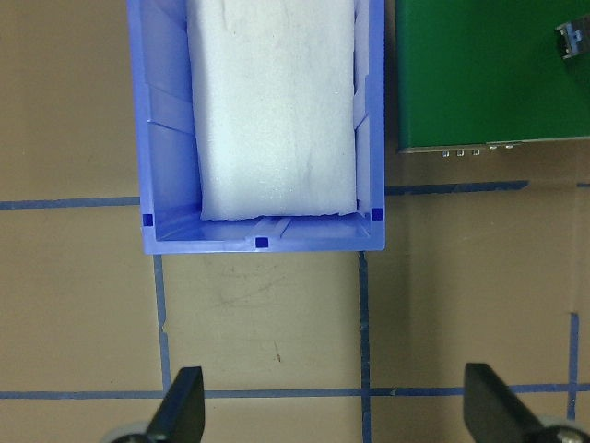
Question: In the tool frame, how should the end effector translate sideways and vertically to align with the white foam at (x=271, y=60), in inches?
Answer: Left 1.6 in, up 7.5 in.

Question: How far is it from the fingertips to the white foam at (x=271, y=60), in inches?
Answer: 14.1 in.

